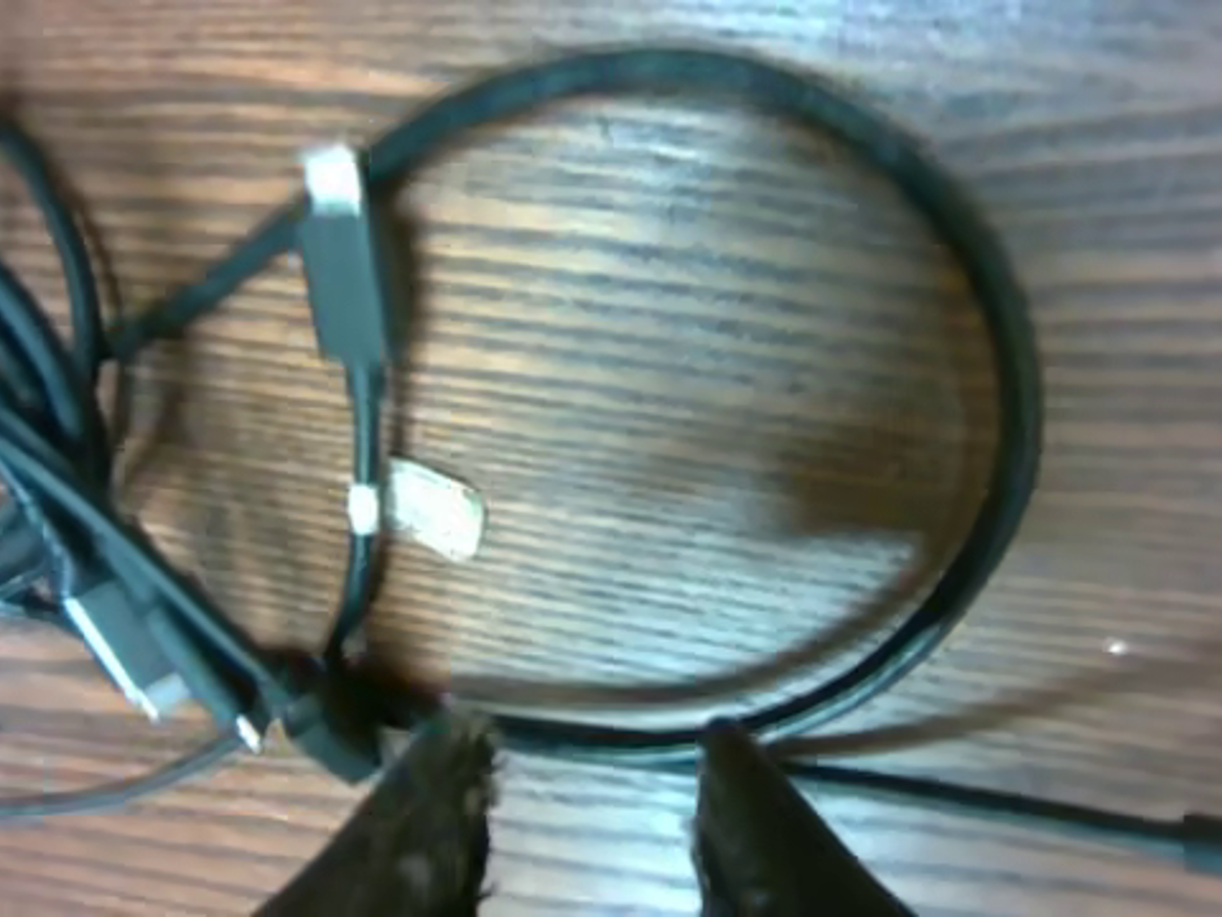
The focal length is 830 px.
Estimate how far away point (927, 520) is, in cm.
11.4
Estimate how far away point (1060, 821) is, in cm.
12.2
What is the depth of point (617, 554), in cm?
12.8
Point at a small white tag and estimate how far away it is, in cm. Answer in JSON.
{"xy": [436, 505], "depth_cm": 13.3}
